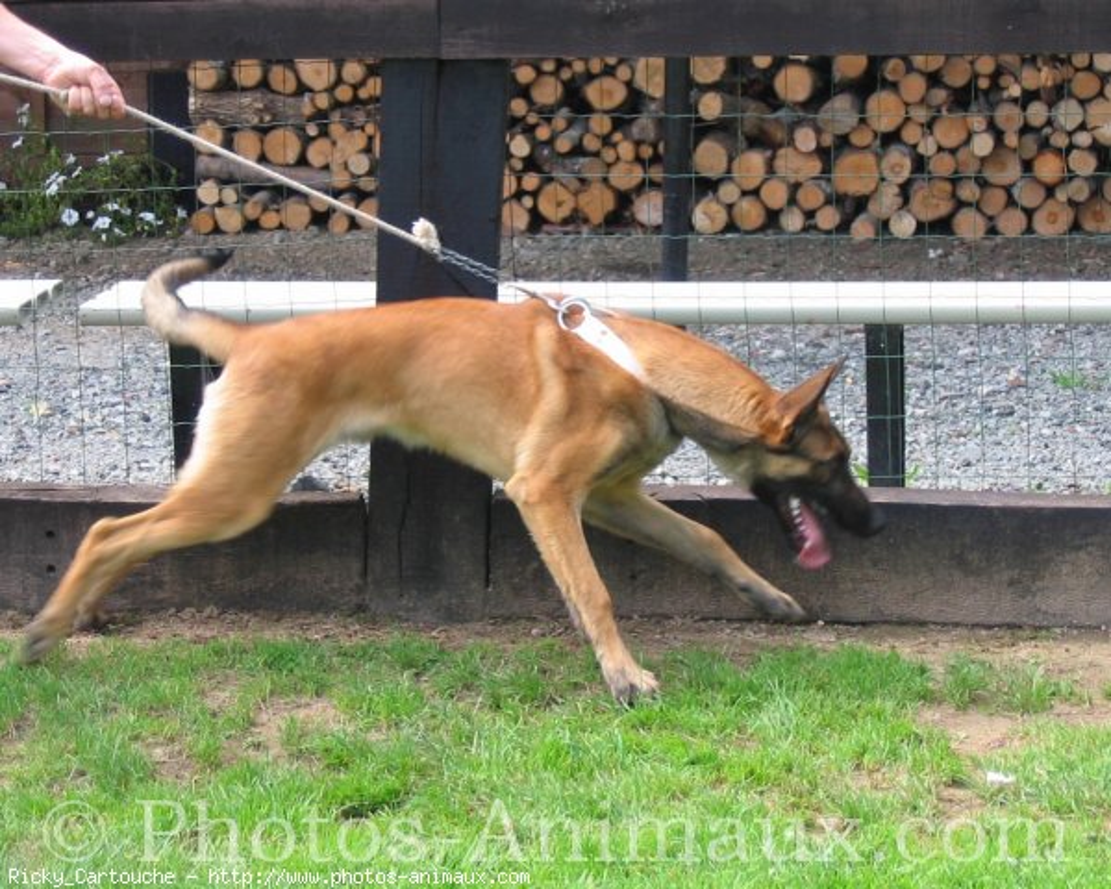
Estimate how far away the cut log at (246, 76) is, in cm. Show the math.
Edges: (230, 74), (265, 74)
Physical size ≈ 22.1 cm
Size in pixels = 265 - 230 = 35 px
Focal length ≈ 1760 px
Depth = focal length × physical size / size in pixels = 1760 × 22.1 / 35 = 1111.3 cm
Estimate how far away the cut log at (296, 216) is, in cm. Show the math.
Edges: (296, 196), (296, 231)
Physical size ≈ 21.7 cm
Size in pixels = 231 - 196 = 35 px
Depth = focal length × physical size / size in pixels = 1760 × 21.7 / 35 = 1091.2 cm
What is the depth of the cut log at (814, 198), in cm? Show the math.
Edges: (795, 196), (829, 196)
Physical size ≈ 20.5 cm
Size in pixels = 829 - 795 = 34 px
Depth = focal length × physical size / size in pixels = 1760 × 20.5 / 34 = 1061.2 cm
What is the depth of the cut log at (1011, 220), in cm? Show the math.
Edges: (993, 221), (1028, 221)
Physical size ≈ 20.8 cm
Size in pixels = 1028 - 993 = 35 px
Depth = focal length × physical size / size in pixels = 1760 × 20.8 / 35 = 1045.9 cm
